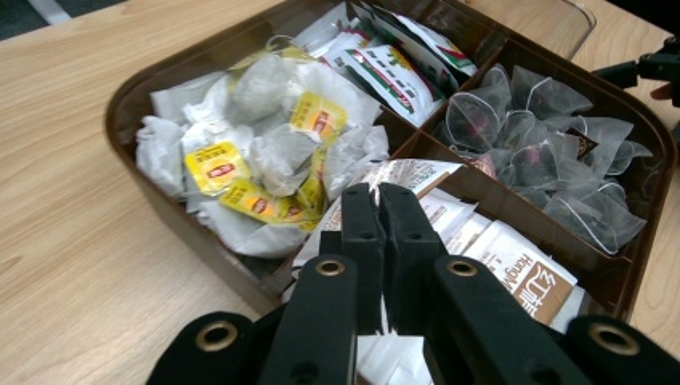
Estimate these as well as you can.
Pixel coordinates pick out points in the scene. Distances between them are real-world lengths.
What is the distance between the point at (x=202, y=278) and the point at (x=640, y=129), measured point to point? Answer: 30.2 cm
If I drew a straight line from the point at (x=226, y=100) to the point at (x=505, y=209), how long would it be? Answer: 17.7 cm
Which is nearest the camera out of the point at (x=573, y=55) and the point at (x=549, y=254)? Answer: the point at (x=549, y=254)
For this image, determine the depth of the point at (x=637, y=132). Answer: 23.8 cm
distance camera the point at (x=226, y=100) Answer: 21.1 cm
What depth would a depth sensor at the camera report for the point at (x=202, y=278)? Answer: 19.7 cm
